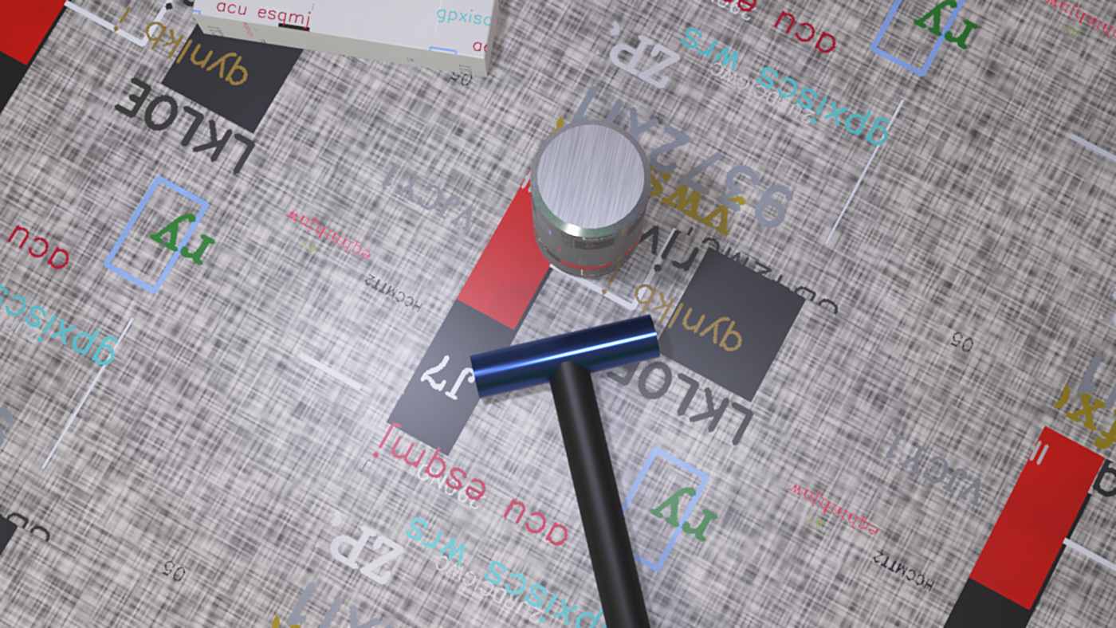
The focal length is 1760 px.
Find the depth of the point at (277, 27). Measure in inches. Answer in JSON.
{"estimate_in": 41.6}
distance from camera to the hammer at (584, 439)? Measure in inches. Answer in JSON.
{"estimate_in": 40.3}
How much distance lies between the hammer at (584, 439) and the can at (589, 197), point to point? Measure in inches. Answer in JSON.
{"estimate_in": 6.1}
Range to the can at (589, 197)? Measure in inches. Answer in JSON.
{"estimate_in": 37.4}
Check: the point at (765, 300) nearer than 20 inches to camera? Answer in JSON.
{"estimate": false}
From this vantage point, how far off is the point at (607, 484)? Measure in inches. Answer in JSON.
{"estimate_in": 40.2}
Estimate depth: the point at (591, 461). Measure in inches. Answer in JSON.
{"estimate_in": 40.2}
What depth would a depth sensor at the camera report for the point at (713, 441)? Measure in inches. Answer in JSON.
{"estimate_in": 41.3}
